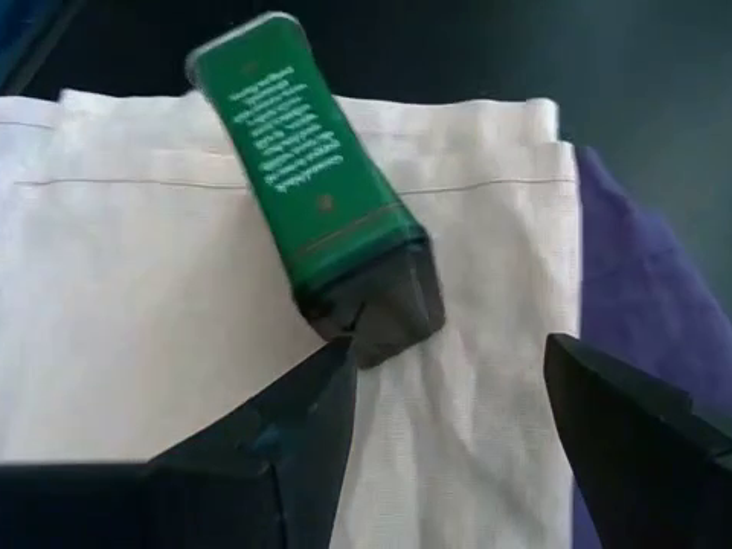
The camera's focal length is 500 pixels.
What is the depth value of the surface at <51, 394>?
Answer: 17.9 cm.
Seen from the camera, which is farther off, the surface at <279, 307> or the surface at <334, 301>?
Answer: The surface at <279, 307>.
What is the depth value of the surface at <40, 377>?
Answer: 18.3 cm.
